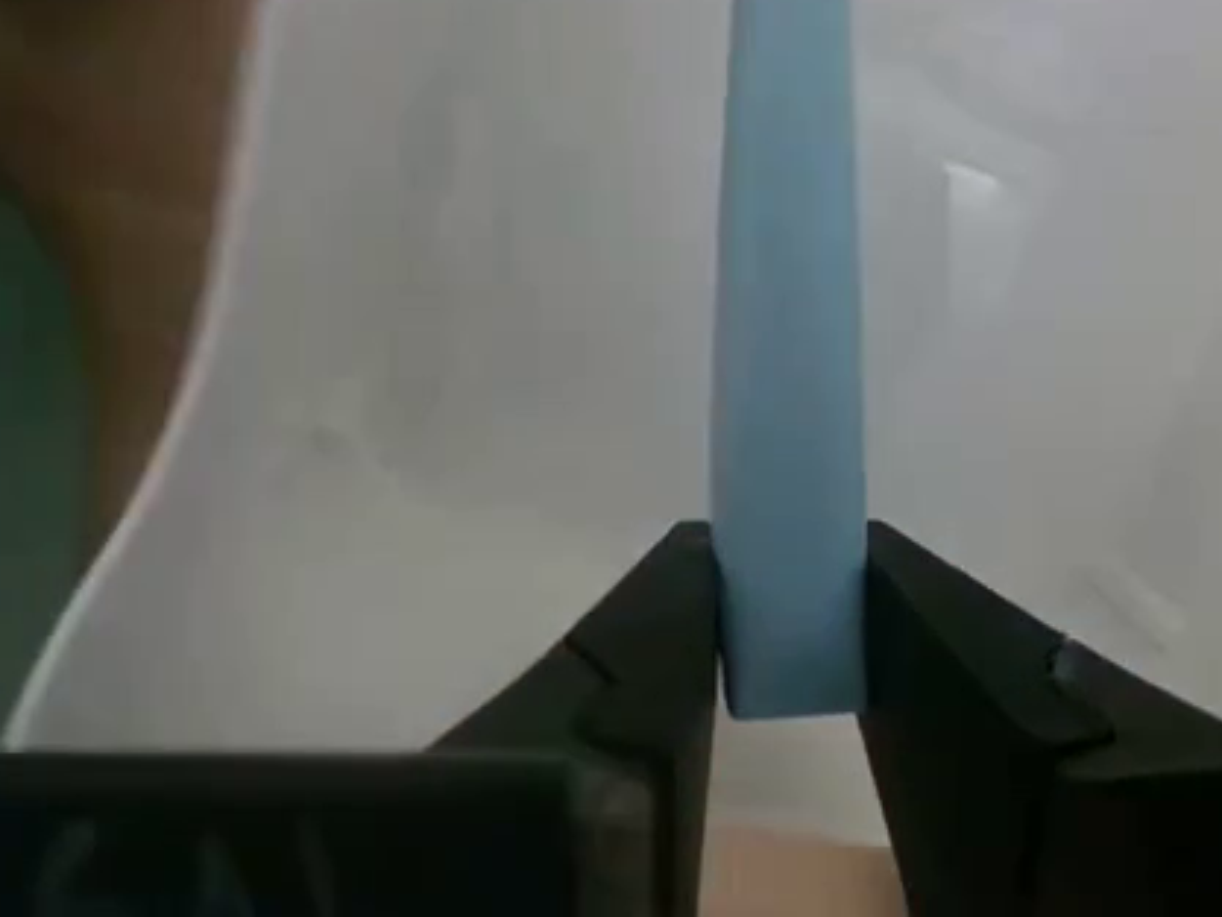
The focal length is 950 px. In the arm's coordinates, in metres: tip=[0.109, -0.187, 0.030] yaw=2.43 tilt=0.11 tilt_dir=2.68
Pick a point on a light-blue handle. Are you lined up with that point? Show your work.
Light-blue handle: pixel (789, 273)
Where the gripper would land: (776, 558)
Gap right in the image ≈ 0.000 m
Gap up in the image ≈ 0.033 m
Image right, in the arm's axes = (cos(yaw), sin(yaw)) = (cos(2.43), sin(2.43)) = (-0.757, 0.653)
Image up, in the arm's axes = (-sin(yaw), cos(yaw)) = (-0.653, -0.757)
Move = gap right × image right + gap up × image up = 0.000 × (-0.757, 0.653) + 0.033 × (-0.653, -0.757) = (-0.022, -0.025) m
Target = tip + move = (0.109, -0.187) + (-0.022, -0.025) = (0.087, -0.212) m
Length of the move = √((-0.022)² + (-0.025)²) = 0.033 m
Lined up (within 0.02 m)? 0.033 ≥ 0.02, so no
